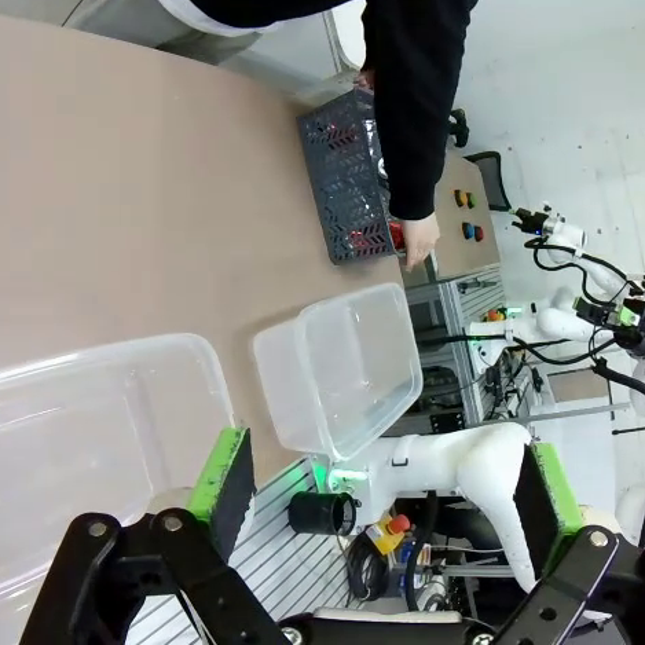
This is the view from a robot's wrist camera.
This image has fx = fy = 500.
Prompt: What is the real-world size of the dark basket at its longest?
Response: 0.275 m

Prompt: distance from camera to the dark basket?
Response: 0.795 m

